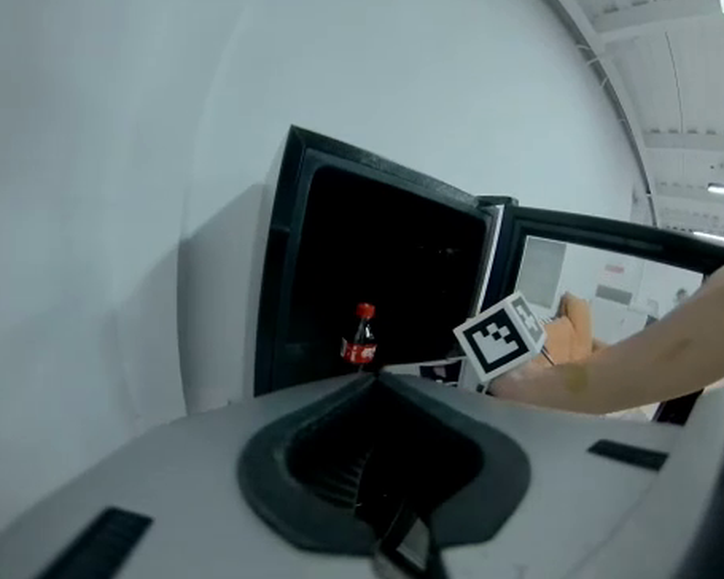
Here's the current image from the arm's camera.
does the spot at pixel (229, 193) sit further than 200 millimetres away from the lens yes
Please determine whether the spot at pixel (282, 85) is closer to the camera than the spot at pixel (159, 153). no
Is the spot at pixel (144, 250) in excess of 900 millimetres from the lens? no
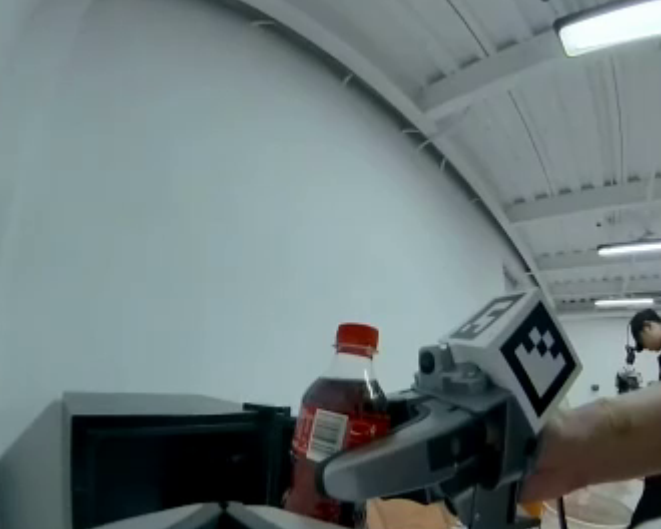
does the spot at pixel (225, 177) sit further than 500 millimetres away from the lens yes
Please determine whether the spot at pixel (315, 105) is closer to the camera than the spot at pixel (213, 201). no
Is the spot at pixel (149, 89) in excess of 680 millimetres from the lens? yes
